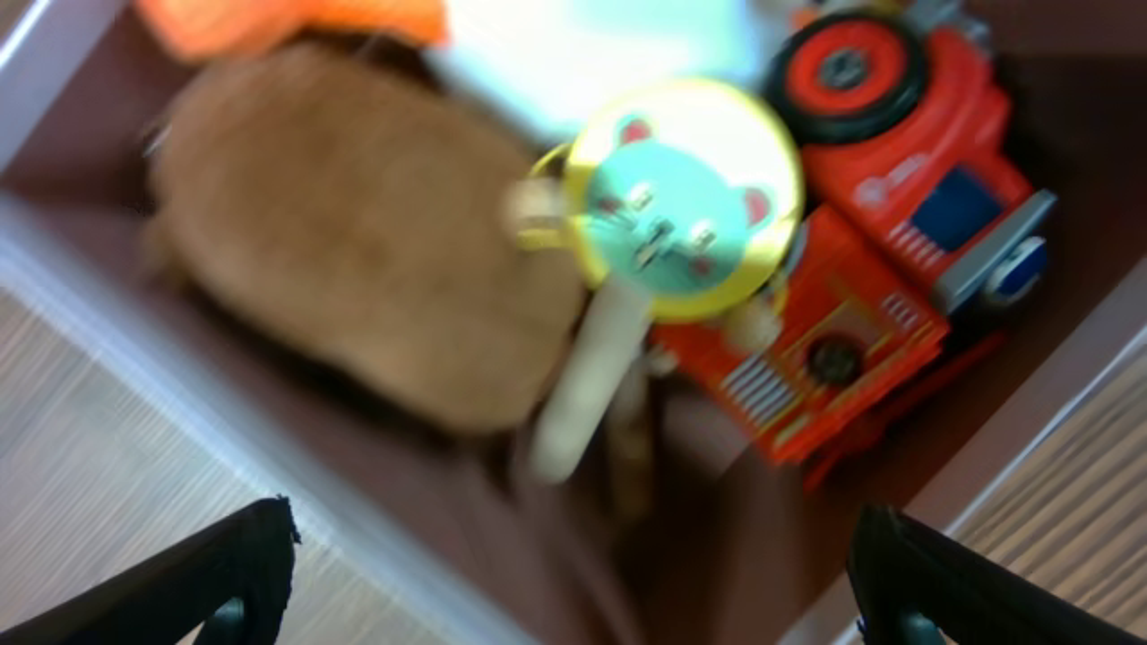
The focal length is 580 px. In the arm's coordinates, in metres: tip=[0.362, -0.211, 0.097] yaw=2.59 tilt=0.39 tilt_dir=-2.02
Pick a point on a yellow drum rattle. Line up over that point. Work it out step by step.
Yellow drum rattle: at (674, 221)
Going straight down, the gripper lands at: (579, 442)
Error right in the image ≈ 0.020 m
Error up in the image ≈ 0.053 m
Image right, in the arm's axes = (cos(yaw), sin(yaw)) = (cos(2.59), sin(2.59)) = (-0.852, 0.524)
Image up, in the arm's axes = (-sin(yaw), cos(yaw)) = (-0.524, -0.852)
Move = error right × image right + error up × image up = 0.020 × (-0.852, 0.524) + 0.053 × (-0.524, -0.852) = (-0.045, -0.035) m
Goal = tip + move = (0.362, -0.211) + (-0.045, -0.035) = (0.317, -0.246) m
Distance to move = √((-0.045)² + (-0.035)²) = 0.057 m
Lined up before moving (within 0.02 m)? 0.057 ≥ 0.02, so no
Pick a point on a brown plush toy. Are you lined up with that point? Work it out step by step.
Brown plush toy: at (332, 178)
Going straight down, the gripper lands at: (579, 442)
Error right in the image ≈ -0.043 m
Error up in the image ≈ 0.059 m
Image right, in the arm's axes = (cos(yaw), sin(yaw)) = (cos(2.59), sin(2.59)) = (-0.852, 0.524)
Image up, in the arm's axes = (-sin(yaw), cos(yaw)) = (-0.524, -0.852)
Move = error right × image right + error up × image up = -0.043 × (-0.852, 0.524) + 0.059 × (-0.524, -0.852) = (0.006, -0.073) m
Goal = tip + move = (0.362, -0.211) + (0.006, -0.073) = (0.368, -0.284) m
Distance to move = √(0.006² + (-0.073)²) = 0.073 m
Lined up (within 0.02 m)? 0.073 ≥ 0.02, so no
